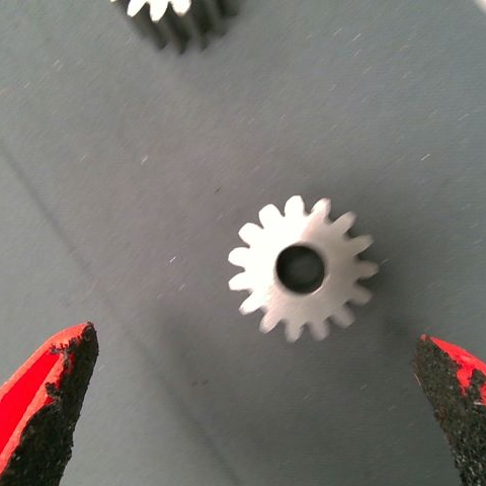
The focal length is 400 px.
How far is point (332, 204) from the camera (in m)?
0.130
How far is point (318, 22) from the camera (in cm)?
13.0
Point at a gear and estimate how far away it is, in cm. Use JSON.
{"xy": [298, 237], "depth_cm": 11.4}
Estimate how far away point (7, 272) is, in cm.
15.1
